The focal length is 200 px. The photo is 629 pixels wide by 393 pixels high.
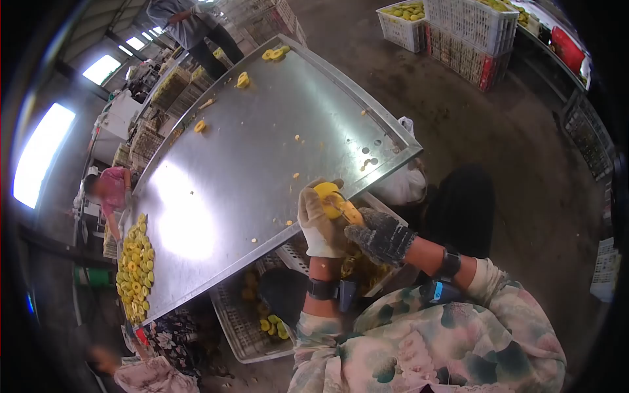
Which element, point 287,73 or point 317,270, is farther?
point 287,73

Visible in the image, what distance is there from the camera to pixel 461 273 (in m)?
0.250

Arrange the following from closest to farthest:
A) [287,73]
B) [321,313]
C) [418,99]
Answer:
[321,313] → [287,73] → [418,99]

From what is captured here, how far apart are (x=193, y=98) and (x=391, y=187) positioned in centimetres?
221.5

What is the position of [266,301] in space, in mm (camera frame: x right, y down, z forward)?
(-144, 261, 470)

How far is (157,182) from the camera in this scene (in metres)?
0.919

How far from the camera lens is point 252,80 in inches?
31.31

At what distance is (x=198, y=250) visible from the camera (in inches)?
25.41

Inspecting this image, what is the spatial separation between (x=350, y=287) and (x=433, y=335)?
0.520ft

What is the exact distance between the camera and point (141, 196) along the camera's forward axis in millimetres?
1002

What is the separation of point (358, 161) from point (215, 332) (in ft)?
3.862

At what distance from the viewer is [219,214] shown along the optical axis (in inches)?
25.27

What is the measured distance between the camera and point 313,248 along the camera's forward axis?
325 millimetres

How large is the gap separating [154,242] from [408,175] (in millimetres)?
1229

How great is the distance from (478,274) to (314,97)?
25.65 inches

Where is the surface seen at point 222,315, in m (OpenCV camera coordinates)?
(-0.421, 0.480, 0.685)

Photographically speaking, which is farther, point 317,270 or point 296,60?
point 296,60

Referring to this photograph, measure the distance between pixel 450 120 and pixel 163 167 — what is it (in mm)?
1604

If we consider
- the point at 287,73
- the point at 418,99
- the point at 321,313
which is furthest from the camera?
the point at 418,99

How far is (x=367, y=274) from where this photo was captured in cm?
59.0

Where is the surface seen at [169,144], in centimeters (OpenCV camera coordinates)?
(-95.9, -37.1, 96.5)

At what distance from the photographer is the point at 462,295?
9.78 inches
